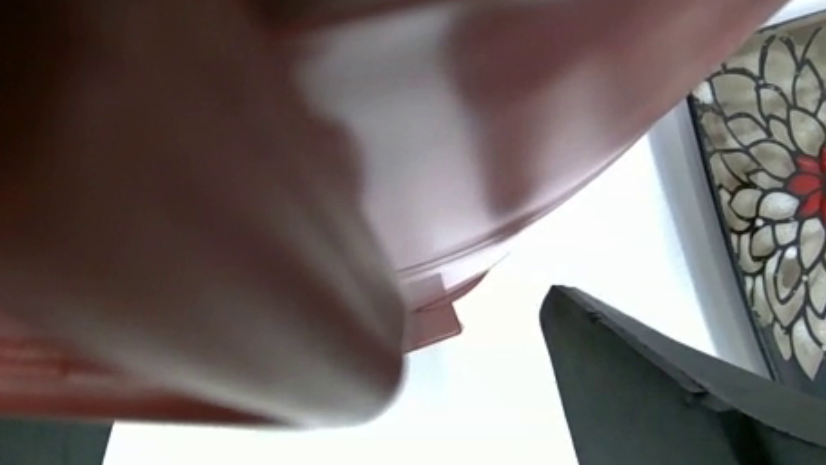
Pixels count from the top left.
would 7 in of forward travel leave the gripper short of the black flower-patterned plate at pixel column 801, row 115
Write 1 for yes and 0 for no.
0
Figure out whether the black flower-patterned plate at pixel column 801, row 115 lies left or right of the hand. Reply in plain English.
The lateral correction needed for the black flower-patterned plate at pixel column 801, row 115 is to the right.
